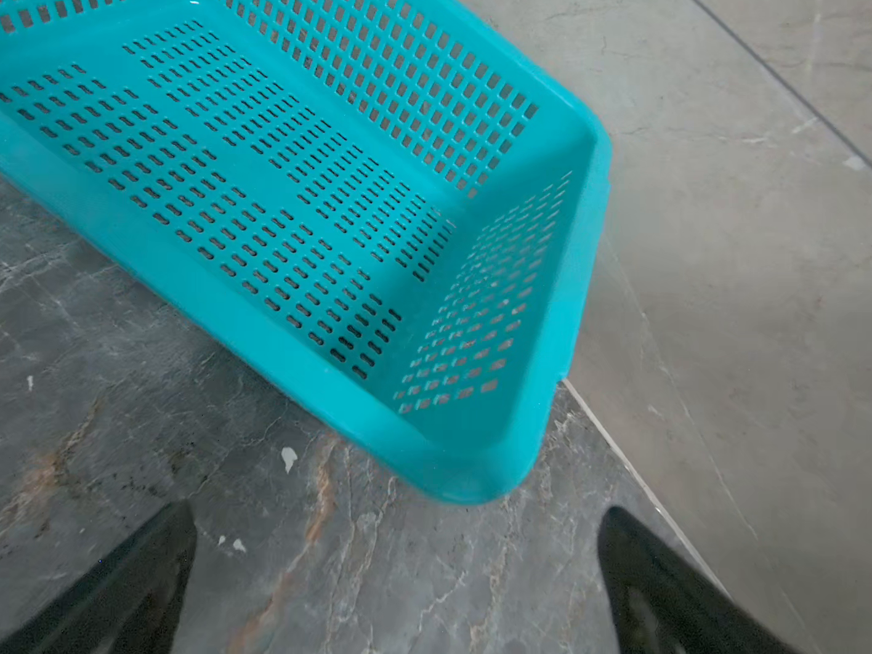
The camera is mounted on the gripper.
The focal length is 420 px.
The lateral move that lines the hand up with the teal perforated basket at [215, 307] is 5 centimetres left.
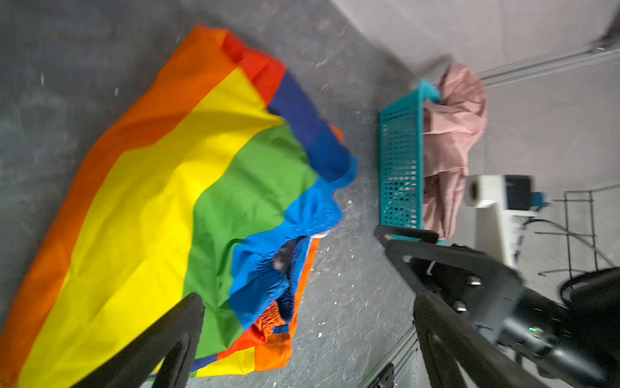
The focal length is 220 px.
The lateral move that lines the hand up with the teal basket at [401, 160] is 21 centimetres right.
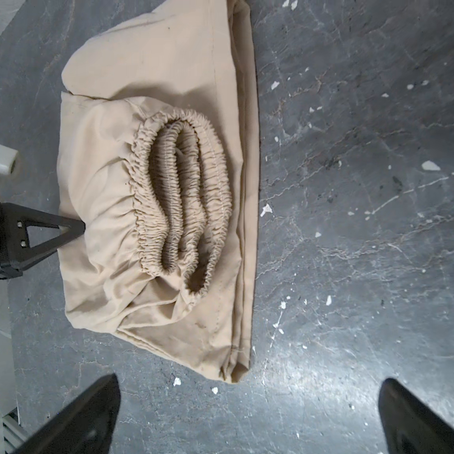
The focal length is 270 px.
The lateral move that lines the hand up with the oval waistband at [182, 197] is 6 centimetres left.
